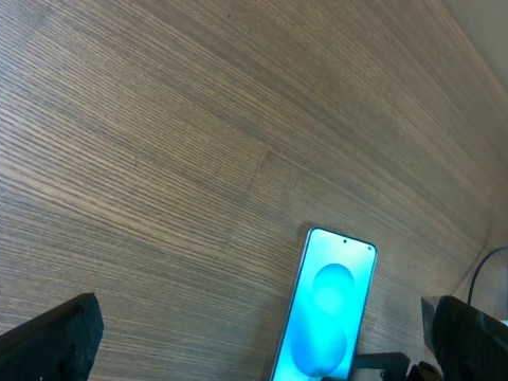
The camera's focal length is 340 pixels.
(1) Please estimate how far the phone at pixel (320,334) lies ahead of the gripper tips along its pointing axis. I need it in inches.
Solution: 5.4
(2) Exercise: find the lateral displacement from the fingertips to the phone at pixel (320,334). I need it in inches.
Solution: 1.6 right
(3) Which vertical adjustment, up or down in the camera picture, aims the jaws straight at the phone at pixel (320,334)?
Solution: down
